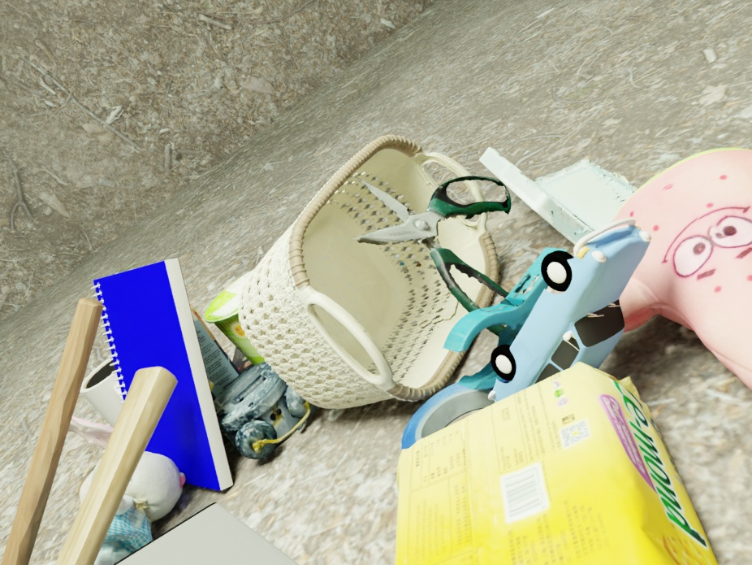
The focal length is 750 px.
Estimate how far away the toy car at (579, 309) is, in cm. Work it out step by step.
Edge pixels: (632, 220), (490, 398)
True size: about 14.1 cm
Size in the image = sqrt((632 - 490)^2 + (398 - 220)^2) = 228 px
Depth = focal length * true size / size in the image = 750 * 14.1 / 228 = 46.4 cm
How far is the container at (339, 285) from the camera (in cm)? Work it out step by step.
Edge pixels: (468, 171), (289, 385)
True size: about 24.6 cm
Size in the image = sqrt((468 - 289)^2 + (385 - 171)^2) = 279 px
Depth = focal length * true size / size in the image = 750 * 24.6 / 279 = 66.1 cm
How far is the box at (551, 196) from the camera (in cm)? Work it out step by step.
Edge pixels: (487, 148), (589, 233)
True size: about 12.9 cm
Size in the image = sqrt((589 - 487)^2 + (233 - 148)^2) = 133 px
Depth = focal length * true size / size in the image = 750 * 12.9 / 133 = 72.7 cm
